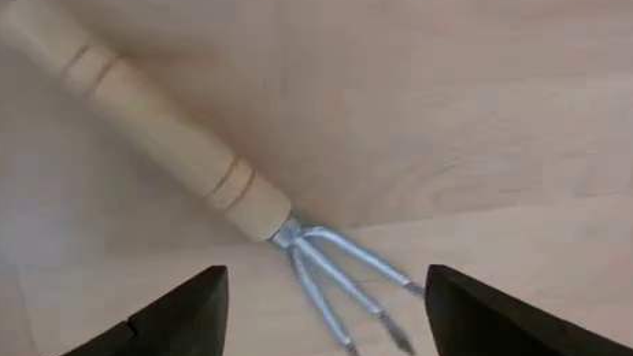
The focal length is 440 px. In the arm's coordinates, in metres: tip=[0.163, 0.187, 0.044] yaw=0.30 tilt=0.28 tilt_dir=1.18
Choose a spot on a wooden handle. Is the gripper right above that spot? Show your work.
Wooden handle: pixel (37, 28)
Where the gripper would land: (289, 242)
Gap right in the picture ≈ -0.075 m
Gap up in the picture ≈ 0.066 m
Picture right, in the arm's axes = (cos(yaw), sin(yaw)) = (cos(0.30), sin(0.30)) = (0.955, 0.296)
Picture up, in the arm's axes = (-sin(yaw), cos(yaw)) = (-0.296, 0.955)
Move = gap right × picture right + gap up × picture up = -0.075 × (0.955, 0.296) + 0.066 × (-0.296, 0.955) = (-0.091, 0.041) m
Target = tip + move = (0.163, 0.187) + (-0.091, 0.041) = (0.072, 0.228) m
Distance to move = √((-0.091)² + 0.041²) = 0.100 m
Lined up (within 0.02 m)? 0.100 ≥ 0.02, so no
